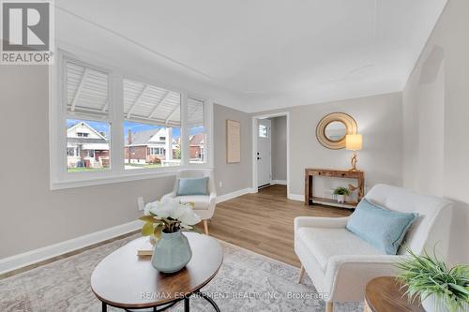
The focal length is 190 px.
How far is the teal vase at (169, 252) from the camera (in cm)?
103.7
